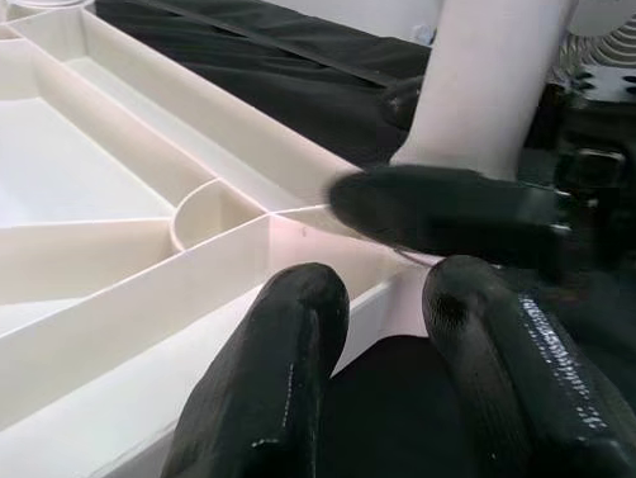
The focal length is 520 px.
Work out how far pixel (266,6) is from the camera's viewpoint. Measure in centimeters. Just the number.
52.5
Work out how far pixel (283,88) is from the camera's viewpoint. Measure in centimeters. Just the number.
36.3
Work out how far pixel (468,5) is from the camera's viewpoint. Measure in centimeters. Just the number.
15.3
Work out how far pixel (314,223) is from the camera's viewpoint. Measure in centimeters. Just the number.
17.8
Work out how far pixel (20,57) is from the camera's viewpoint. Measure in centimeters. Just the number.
29.0
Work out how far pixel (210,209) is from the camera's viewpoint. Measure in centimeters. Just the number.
21.2
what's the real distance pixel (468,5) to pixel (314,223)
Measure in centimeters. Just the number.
8.3
